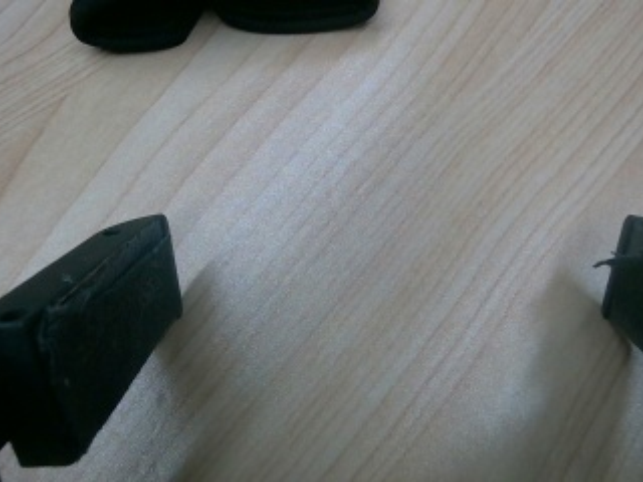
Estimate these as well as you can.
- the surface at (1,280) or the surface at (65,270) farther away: surface at (1,280)
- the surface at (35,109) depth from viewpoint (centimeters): 12.3
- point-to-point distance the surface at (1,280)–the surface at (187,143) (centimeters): 5.2
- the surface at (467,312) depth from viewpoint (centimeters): 9.3
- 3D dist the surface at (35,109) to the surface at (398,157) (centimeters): 9.7
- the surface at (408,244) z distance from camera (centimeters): 10.0
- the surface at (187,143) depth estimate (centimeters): 11.5
